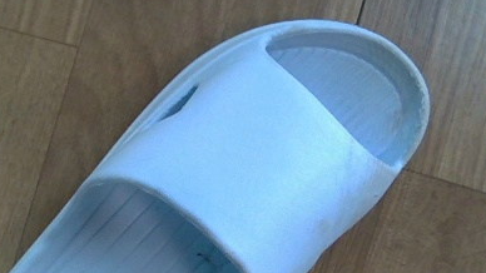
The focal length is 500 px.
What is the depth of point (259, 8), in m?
0.240
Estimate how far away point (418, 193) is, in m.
0.243
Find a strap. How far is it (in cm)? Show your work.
Location: (246, 154)
Opposite edges: (174, 115), (324, 248)
Size in the image = √((324 - 174)² + (248 - 115)²) = 200 px
Actual size ≈ 7.8 cm
Depth = focal length · actual size / size in the image = 500 · 7.8 / 200 = 19.5 cm
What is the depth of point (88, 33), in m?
0.238
